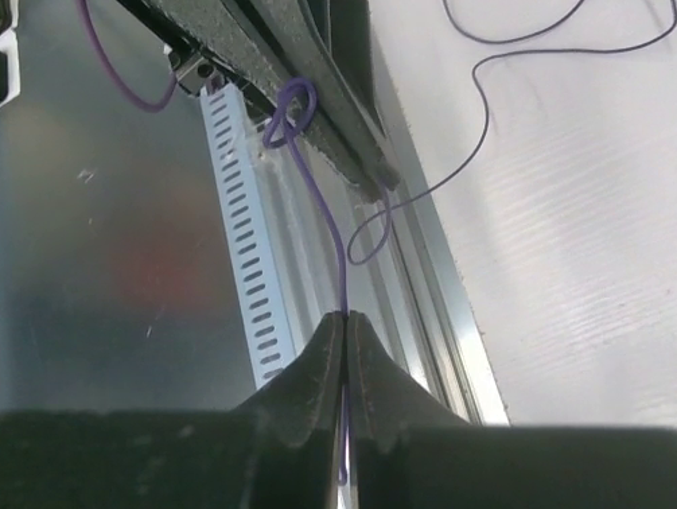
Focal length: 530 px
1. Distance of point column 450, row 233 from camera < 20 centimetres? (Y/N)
N
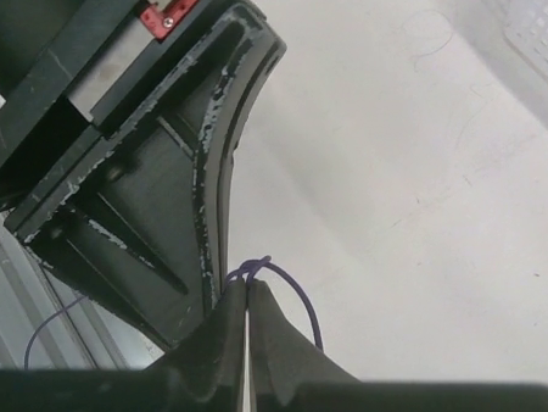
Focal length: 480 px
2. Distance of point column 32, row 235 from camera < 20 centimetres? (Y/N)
Y
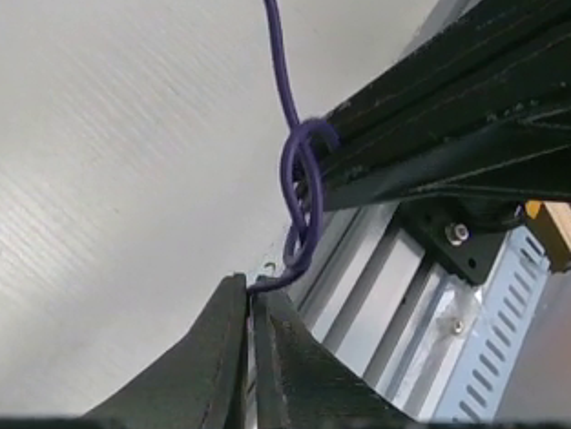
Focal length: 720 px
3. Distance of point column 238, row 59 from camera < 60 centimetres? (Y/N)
Y
